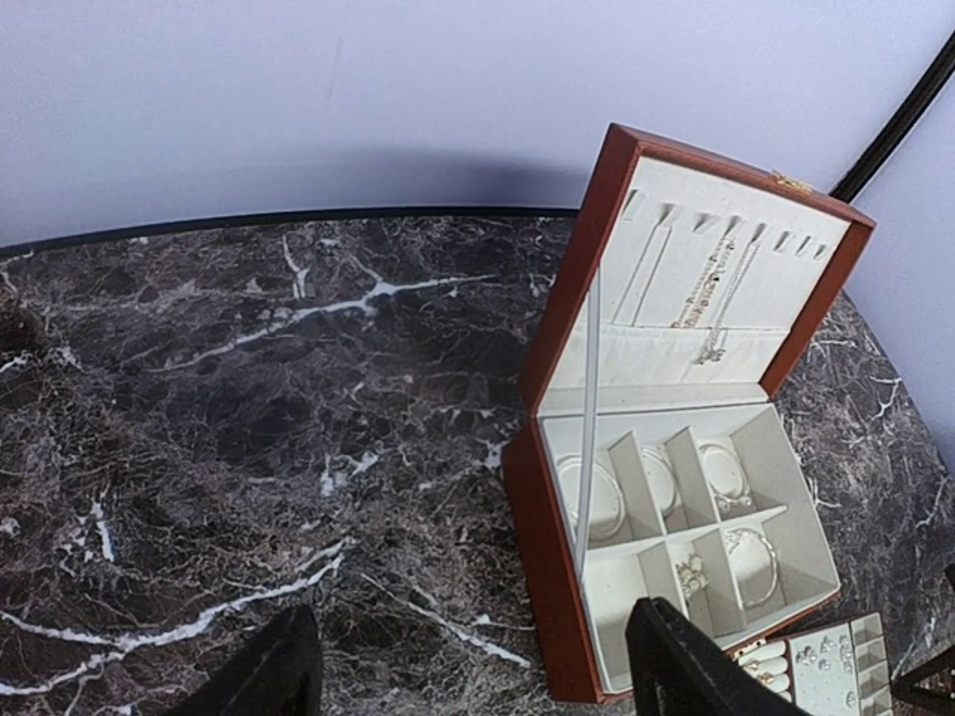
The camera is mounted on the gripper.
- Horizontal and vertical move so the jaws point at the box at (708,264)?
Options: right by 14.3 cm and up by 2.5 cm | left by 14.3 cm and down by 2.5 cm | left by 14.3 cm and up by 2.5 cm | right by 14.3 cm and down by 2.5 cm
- right by 14.3 cm and up by 2.5 cm
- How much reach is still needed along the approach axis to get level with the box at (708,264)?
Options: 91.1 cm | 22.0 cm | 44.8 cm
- 22.0 cm
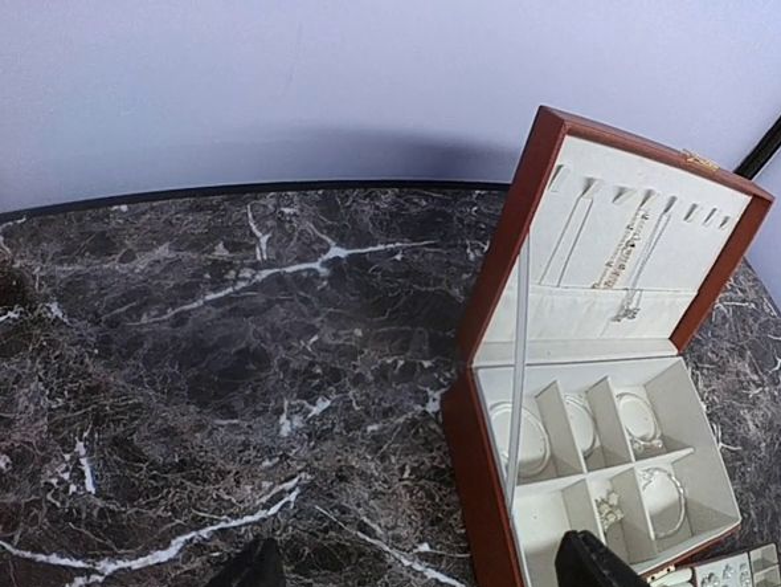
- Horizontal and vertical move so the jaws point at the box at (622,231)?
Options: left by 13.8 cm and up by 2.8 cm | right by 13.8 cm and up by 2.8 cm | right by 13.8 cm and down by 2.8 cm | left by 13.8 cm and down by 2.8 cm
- right by 13.8 cm and up by 2.8 cm
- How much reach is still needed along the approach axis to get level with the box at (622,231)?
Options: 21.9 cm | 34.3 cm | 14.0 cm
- 21.9 cm
